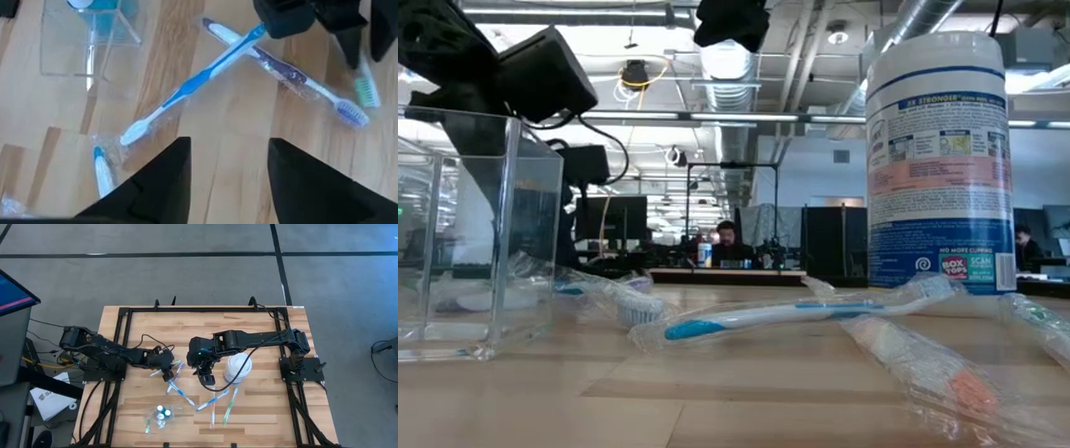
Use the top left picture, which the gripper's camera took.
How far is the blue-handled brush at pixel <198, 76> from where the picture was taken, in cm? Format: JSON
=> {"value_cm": 31.9}
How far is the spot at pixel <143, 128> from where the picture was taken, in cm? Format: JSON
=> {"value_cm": 31.9}
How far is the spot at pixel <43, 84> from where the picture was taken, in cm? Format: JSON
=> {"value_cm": 35.7}
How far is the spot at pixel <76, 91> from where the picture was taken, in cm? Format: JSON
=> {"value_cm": 35.1}
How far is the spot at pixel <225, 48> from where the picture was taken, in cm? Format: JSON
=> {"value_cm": 34.0}
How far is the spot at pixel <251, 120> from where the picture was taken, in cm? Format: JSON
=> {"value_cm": 32.4}
